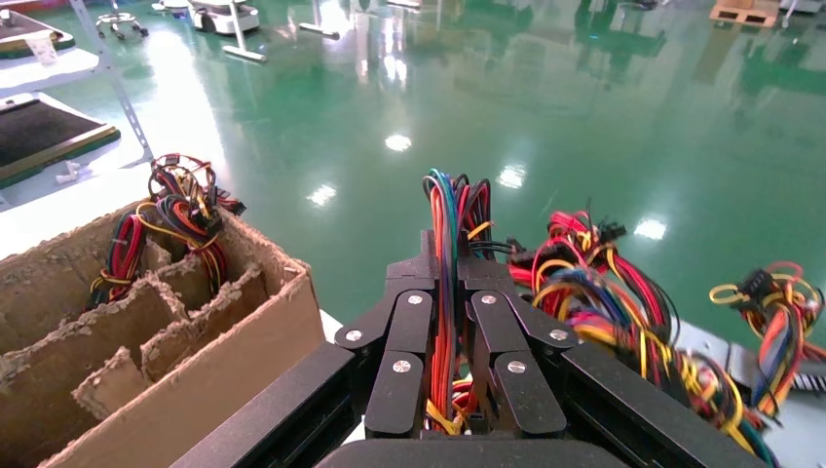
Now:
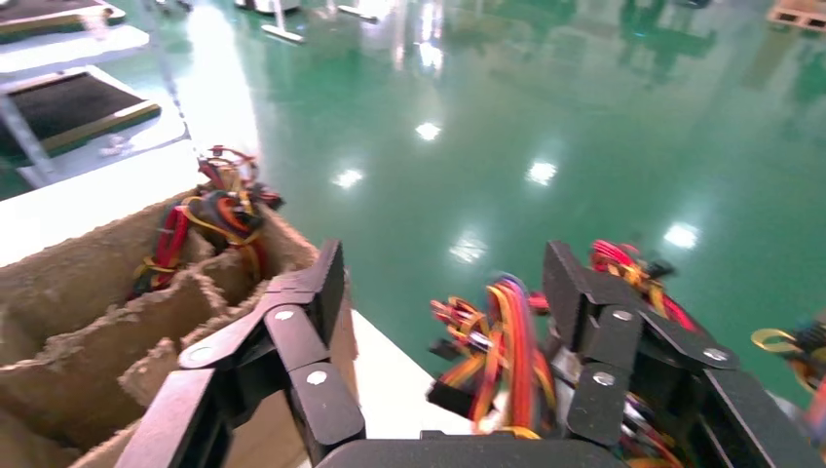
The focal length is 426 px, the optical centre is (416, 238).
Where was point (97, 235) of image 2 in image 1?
[45, 249]
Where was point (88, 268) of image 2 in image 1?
[35, 284]
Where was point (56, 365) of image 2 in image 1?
[2, 385]
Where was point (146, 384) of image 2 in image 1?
[102, 396]
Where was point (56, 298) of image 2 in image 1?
[2, 318]
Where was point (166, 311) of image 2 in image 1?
[122, 321]
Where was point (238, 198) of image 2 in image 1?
[193, 202]
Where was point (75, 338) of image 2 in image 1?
[23, 356]
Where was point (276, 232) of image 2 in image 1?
[236, 234]
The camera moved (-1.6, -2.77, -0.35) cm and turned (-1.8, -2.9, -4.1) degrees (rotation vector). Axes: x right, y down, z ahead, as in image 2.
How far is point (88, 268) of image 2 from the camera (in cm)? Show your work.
Match in image 1: (35, 284)
Lens distortion: small
With the camera's turn undone = (35, 284) rotated by (1.8, 2.9, 4.1) degrees = (71, 243)
Shift in y = 243 − 268 = -25 px
Pixels from centre = 243 − 238 = 5 px
Depth = (focal length × move down − pixels from centre × move ahead) / shift = (426 × (-2.77) − 5 × (-0.35)) / (-25) = (-1180.02 − (-1.75)) / (-25) = -1178.27 / (-25) = 47.1 cm
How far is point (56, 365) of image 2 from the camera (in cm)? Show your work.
Match in image 1: (2, 385)
Lens distortion: small
With the camera's turn undone = (2, 385) rotated by (1.8, 2.9, 4.1) degrees = (37, 336)
Shift in y = 336 − 365 = -29 px
Pixels from centre = 336 − 238 = 98 px
Depth = (focal length × move down − pixels from centre × move ahead) / shift = (426 × (-2.77) − 98 × (-0.35)) / (-29) = (-1180.02 − (-34.3)) / (-29) = -1145.72 / (-29) = 39.5 cm
